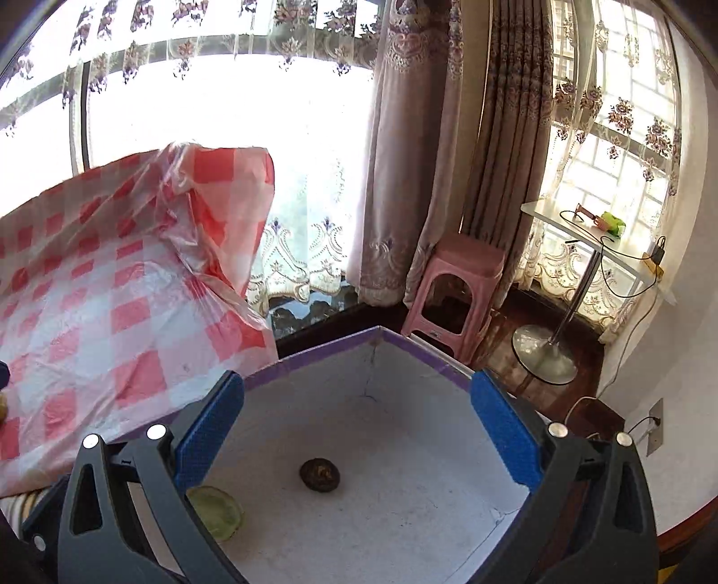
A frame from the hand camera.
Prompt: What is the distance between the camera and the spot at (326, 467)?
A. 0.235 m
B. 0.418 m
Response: A

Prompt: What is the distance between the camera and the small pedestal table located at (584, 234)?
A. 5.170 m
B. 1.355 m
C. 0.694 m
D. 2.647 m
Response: C

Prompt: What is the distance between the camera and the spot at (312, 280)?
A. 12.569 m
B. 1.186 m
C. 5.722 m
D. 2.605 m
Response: B

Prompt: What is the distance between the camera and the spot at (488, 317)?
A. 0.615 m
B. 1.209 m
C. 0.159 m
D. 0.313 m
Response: B

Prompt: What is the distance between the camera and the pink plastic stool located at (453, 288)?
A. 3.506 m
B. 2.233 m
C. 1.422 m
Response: C

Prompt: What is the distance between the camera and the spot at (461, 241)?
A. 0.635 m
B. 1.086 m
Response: B

